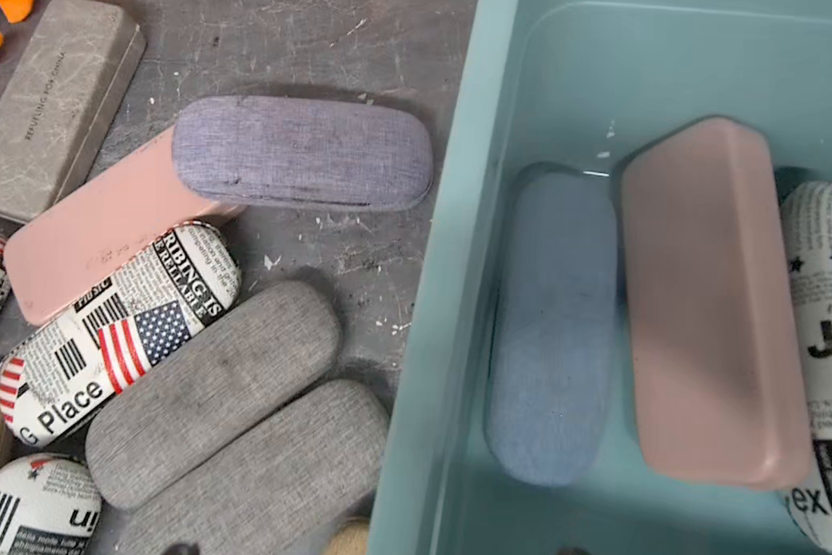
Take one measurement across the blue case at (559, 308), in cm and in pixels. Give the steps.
Actual size ≈ 16.1 cm
Edges: (536, 485), (578, 171)
Size in the image = sqrt((578 - 536)^2 + (485 - 171)^2) = 317 px
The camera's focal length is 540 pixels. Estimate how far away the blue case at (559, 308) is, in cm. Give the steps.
Distance from the camera = focal length * actual size / size in the image = 540 * 16.1 / 317 = 27.4 cm
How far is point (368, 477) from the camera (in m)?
0.28
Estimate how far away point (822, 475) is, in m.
0.23
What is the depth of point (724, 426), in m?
0.23
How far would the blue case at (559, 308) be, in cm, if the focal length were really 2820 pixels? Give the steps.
Distance from the camera = focal length * actual size / size in the image = 2820 * 16.1 / 317 = 143.2 cm
